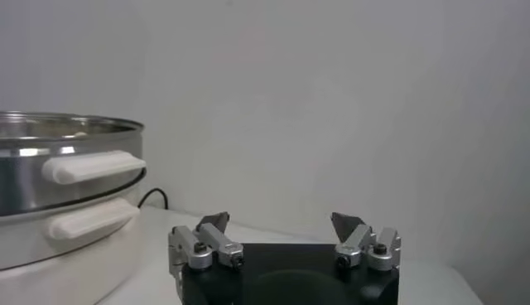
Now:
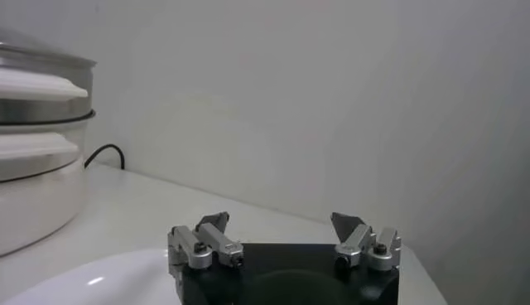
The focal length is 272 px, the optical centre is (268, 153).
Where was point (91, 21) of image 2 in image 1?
[132, 79]
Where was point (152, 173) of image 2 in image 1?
[194, 211]
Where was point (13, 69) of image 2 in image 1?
[89, 154]
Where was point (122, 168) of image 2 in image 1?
[166, 208]
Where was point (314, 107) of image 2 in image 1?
[344, 140]
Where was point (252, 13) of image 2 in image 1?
[276, 58]
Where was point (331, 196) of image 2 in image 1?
[369, 224]
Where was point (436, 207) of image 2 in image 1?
[481, 231]
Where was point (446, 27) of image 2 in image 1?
[471, 53]
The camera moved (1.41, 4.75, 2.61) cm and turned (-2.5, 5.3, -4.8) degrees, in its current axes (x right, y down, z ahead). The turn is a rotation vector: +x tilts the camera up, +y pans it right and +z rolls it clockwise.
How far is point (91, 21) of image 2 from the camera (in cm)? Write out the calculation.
Same point in image 1: (132, 79)
Lens distortion: small
Corrected for the turn = (132, 79) rotated by (2.5, -5.3, 4.8) degrees = (104, 49)
Parallax in y = 49 - 21 = 28 px
Pixels from centre = 49 - 153 = -104 px
Depth = (focal length * move down - pixels from centre * move ahead) / parallax = (272 * 4.75 - (-104) * 2.61) / 28 = (1292 - (-271.44)) / 28 = 1563.44 / 28 = 55.8 cm
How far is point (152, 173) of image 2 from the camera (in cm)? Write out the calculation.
Same point in image 1: (194, 211)
Lens distortion: small
Corrected for the turn = (194, 211) rotated by (2.5, -5.3, 4.8) degrees = (163, 193)
Parallax in y = 193 - 173 = 20 px
Pixels from centre = 193 - 153 = 40 px
Depth = (focal length * move down - pixels from centre * move ahead) / parallax = (272 * 4.75 - 40 * 2.61) / 20 = (1292 - 104.4) / 20 = 1187.6 / 20 = 59.4 cm
